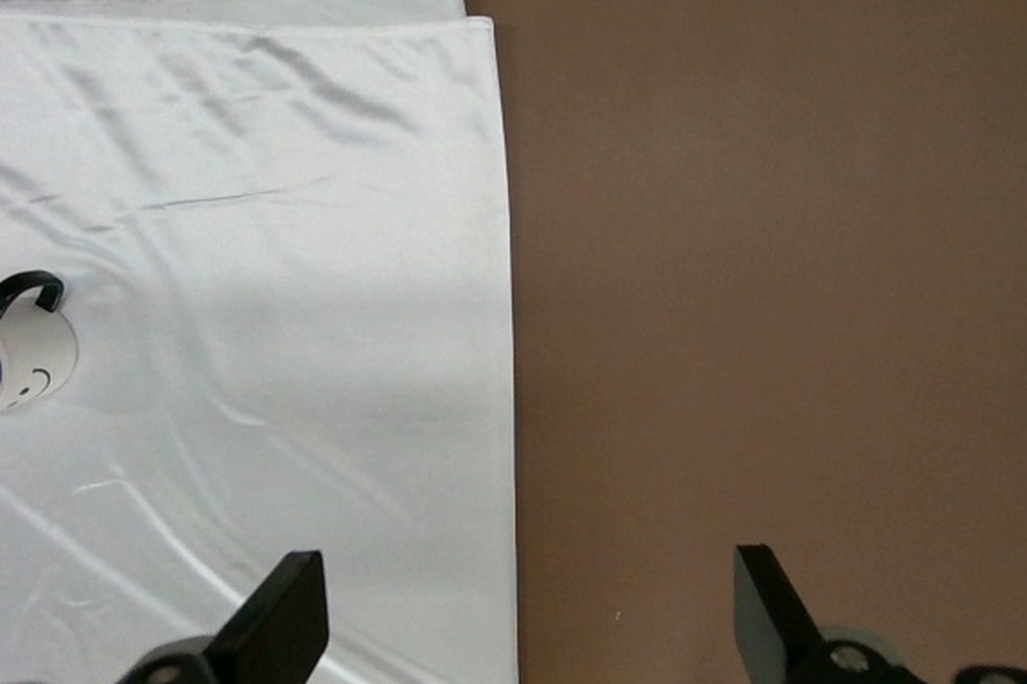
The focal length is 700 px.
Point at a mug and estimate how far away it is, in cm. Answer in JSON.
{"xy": [38, 338], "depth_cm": 56.1}
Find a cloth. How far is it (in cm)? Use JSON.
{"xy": [257, 176], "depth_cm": 58.2}
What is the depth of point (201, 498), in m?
0.614
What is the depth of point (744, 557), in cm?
13.7
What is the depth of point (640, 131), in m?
0.586
